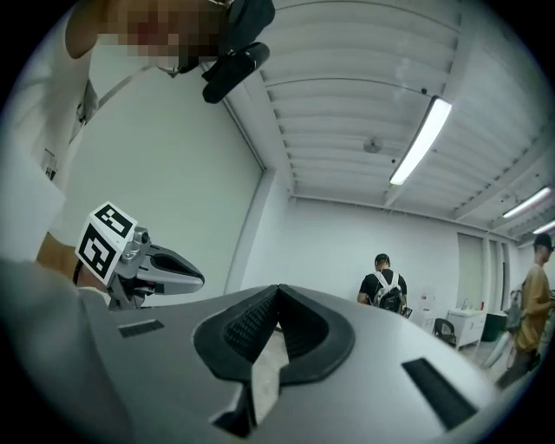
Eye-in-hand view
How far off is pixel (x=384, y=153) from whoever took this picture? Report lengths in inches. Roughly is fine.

56 inches

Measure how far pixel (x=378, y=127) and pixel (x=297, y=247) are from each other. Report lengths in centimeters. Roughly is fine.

237 centimeters

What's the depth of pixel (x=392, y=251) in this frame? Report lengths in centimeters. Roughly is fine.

207 centimeters

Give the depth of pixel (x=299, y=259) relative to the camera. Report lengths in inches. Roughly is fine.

99 inches

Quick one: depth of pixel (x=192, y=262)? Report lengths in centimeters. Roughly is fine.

106 centimeters

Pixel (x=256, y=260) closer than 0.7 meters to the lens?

no

